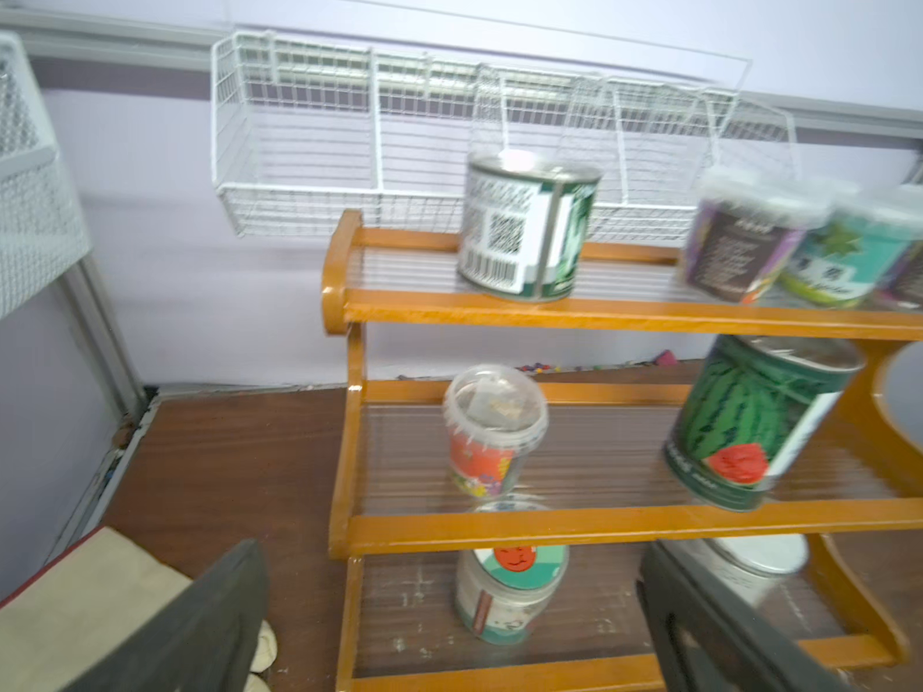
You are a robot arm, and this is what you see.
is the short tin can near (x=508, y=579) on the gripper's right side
Yep

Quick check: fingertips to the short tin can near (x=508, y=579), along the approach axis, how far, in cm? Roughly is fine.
12 cm

